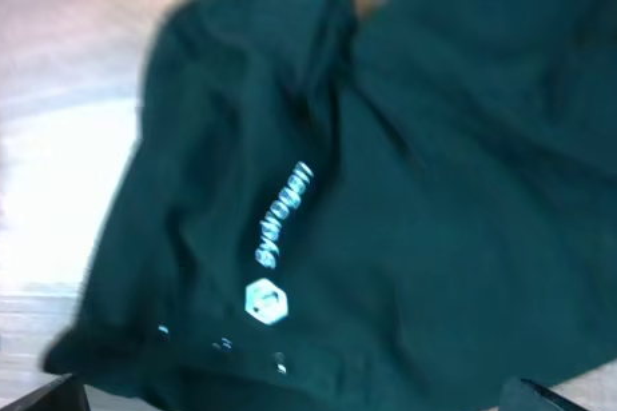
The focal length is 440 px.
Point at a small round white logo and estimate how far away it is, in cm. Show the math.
Location: (267, 307)
Edge pixels: (267, 279), (267, 324)
Apparent size = 324 - 279 = 45 px
True size ~ 2.7 cm
Distance from the camera = focal length * true size / apparent size = 440 * 2.7 / 45 = 26.4 cm
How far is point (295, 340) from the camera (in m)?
0.26
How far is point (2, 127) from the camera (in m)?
0.37
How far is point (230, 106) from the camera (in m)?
0.27
